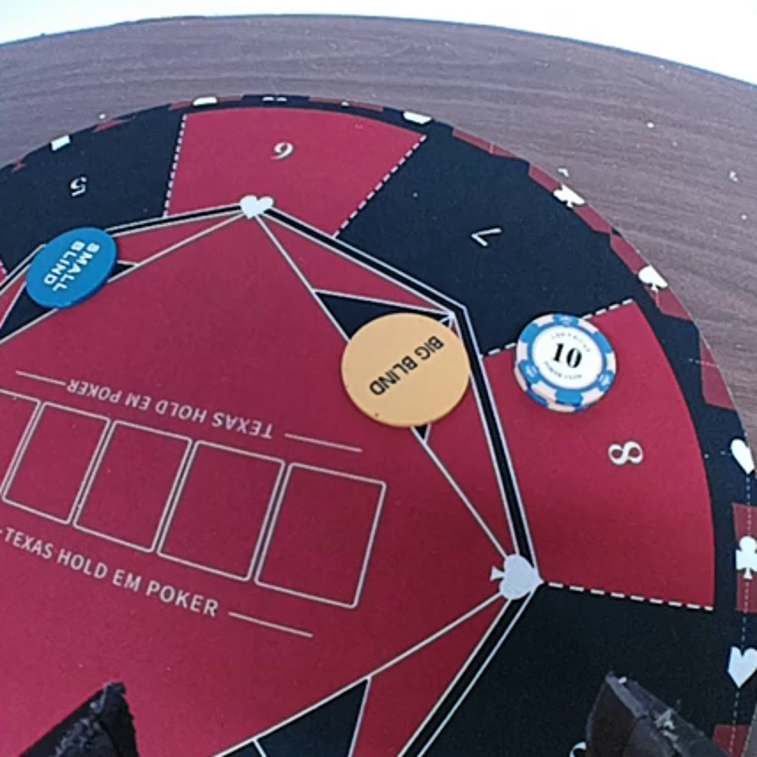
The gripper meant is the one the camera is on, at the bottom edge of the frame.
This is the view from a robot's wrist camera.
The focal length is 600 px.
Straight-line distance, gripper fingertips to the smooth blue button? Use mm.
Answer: The gap is 247 mm.
